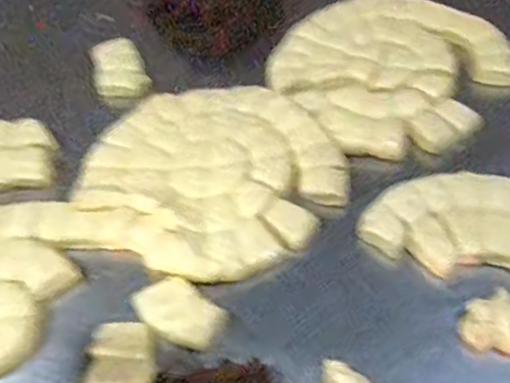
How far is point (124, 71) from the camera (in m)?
0.933
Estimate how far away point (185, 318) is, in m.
0.639
